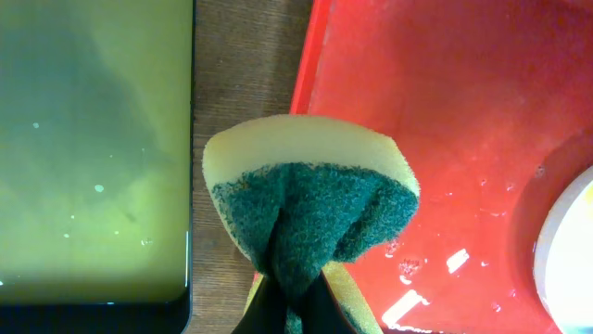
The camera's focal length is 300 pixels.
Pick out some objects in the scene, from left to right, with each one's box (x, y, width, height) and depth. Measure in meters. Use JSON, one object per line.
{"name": "black water-filled container", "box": [0, 0, 196, 334], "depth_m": 0.185}
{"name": "red plastic tray", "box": [291, 0, 302, 334], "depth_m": 0.224}

